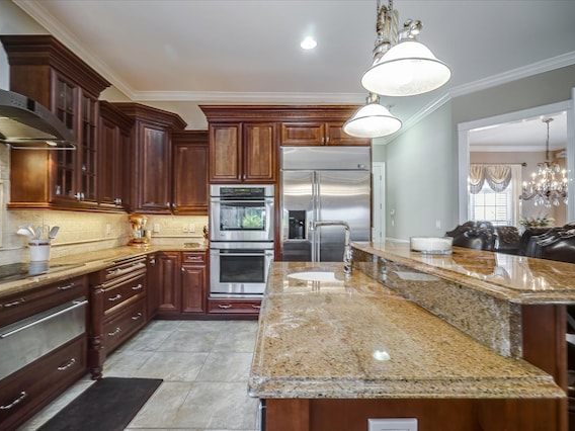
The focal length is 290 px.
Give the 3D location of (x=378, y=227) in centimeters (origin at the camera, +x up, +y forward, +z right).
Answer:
(-26, 660, 199)

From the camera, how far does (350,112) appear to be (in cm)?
364

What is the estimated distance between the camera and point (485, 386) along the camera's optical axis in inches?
23.9

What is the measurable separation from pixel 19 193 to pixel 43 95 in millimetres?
758

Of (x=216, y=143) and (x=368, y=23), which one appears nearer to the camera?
(x=368, y=23)

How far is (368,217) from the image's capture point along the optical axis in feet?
11.8

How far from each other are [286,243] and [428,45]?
261cm

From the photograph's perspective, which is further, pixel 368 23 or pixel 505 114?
pixel 505 114

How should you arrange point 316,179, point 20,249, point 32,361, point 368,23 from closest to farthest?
point 32,361, point 20,249, point 368,23, point 316,179

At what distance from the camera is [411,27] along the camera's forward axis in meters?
1.36

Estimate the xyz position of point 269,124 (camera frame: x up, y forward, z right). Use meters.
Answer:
(1.12, 3.62, -0.23)

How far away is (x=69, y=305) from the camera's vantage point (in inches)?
75.9

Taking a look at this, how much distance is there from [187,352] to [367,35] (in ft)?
11.4

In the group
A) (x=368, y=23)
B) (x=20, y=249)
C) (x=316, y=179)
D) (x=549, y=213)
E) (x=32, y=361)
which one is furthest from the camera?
(x=549, y=213)

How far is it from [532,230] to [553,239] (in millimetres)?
675

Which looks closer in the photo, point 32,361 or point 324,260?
point 32,361

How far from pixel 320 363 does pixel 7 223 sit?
265cm

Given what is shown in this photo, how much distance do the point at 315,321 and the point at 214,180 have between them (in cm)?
289

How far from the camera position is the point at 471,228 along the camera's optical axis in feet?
8.87

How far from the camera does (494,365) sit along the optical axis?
67 centimetres

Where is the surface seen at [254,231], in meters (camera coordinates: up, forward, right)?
(-0.19, 3.55, -0.41)

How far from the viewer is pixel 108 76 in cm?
346

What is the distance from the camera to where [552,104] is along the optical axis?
3436mm
